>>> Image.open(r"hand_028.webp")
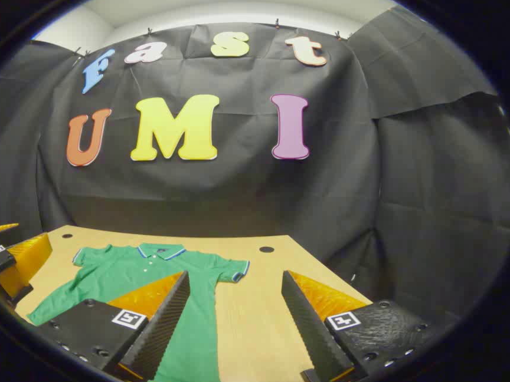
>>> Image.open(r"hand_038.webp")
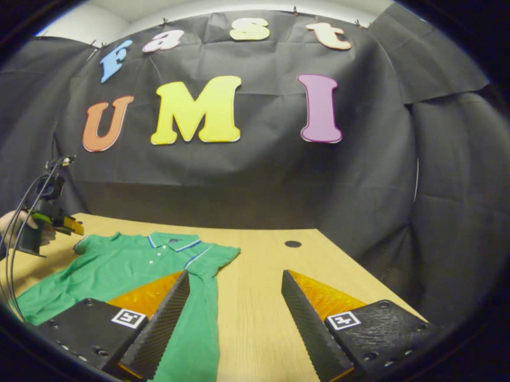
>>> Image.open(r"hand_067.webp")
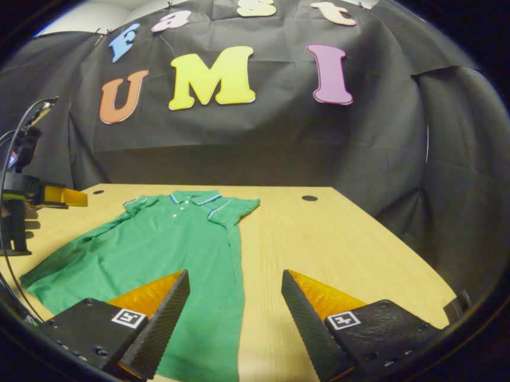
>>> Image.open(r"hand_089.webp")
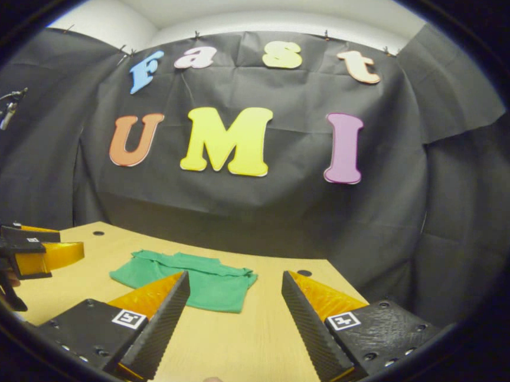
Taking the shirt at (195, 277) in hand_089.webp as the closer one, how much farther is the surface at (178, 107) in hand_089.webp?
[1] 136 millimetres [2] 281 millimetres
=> [2] 281 millimetres
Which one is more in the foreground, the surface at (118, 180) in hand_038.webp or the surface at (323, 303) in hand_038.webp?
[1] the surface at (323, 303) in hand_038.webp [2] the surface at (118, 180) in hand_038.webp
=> [1] the surface at (323, 303) in hand_038.webp
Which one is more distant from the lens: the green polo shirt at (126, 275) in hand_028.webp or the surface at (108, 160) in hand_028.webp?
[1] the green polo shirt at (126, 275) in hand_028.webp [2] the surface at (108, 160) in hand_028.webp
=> [2] the surface at (108, 160) in hand_028.webp
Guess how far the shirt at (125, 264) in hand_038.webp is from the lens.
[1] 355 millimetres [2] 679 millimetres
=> [1] 355 millimetres
